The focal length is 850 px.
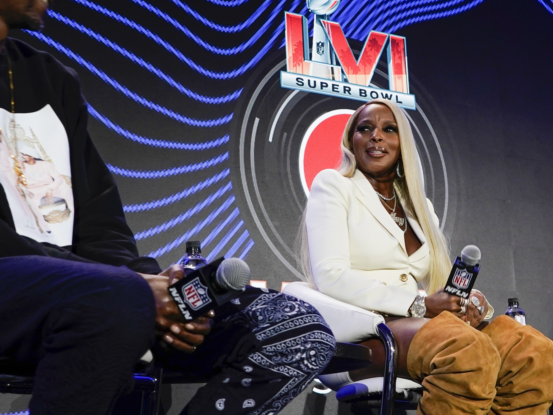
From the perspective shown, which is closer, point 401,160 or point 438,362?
point 438,362

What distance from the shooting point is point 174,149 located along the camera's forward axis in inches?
122

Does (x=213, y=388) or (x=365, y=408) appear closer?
(x=213, y=388)

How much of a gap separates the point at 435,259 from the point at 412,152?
0.36 m

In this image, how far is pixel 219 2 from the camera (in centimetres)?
336

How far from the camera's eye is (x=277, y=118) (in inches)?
133

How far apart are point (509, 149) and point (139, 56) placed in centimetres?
181

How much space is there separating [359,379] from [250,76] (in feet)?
5.22

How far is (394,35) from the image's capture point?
148 inches

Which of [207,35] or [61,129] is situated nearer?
[61,129]

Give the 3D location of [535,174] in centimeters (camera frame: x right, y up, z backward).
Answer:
(123, 15, -398)

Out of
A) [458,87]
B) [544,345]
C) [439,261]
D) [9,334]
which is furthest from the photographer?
[458,87]

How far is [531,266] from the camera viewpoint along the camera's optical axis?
149 inches

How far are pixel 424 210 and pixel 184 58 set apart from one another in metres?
1.15

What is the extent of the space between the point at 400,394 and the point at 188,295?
851 mm

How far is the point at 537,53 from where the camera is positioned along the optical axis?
4.18 meters

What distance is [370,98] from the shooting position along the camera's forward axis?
11.9 feet

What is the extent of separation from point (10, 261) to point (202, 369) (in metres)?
0.38

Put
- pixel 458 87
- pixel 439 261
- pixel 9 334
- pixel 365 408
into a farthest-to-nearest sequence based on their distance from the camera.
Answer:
pixel 458 87
pixel 365 408
pixel 439 261
pixel 9 334

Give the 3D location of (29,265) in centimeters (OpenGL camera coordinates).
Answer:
(-38, -9, -134)

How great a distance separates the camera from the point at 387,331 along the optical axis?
193cm

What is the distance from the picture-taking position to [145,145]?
3.05 meters

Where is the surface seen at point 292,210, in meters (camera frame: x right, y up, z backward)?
(0.06, -0.01, -3.33)
